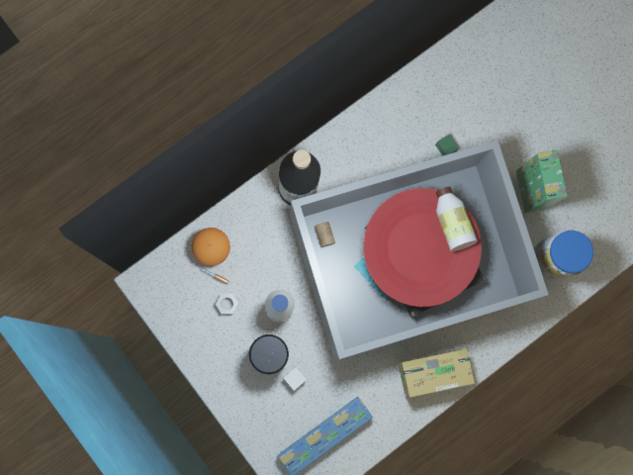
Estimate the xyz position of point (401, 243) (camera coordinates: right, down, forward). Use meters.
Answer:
(0.160, 0.012, 2.019)

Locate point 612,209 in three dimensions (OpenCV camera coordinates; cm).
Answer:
(59.6, -5.7, 214.3)

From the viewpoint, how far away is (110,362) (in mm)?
2572

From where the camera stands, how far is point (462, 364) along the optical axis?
6.629ft

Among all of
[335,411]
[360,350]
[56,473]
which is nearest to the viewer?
[360,350]

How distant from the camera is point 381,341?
1921 millimetres

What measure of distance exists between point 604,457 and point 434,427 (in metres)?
0.639

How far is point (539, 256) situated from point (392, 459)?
3.576 ft

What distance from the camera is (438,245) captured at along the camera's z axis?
6.634 ft

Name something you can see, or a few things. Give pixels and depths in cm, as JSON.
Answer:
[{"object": "bottle", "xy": [298, 175], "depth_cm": 188.8}, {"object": "can", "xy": [268, 354], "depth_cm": 197.0}]

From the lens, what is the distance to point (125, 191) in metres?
1.896

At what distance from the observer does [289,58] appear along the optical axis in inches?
121.38

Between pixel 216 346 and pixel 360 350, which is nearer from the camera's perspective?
pixel 360 350

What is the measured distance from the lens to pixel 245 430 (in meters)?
2.059

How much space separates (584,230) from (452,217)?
0.335m

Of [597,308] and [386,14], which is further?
[597,308]

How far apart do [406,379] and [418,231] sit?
28.2cm

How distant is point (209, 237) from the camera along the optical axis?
2.035 meters
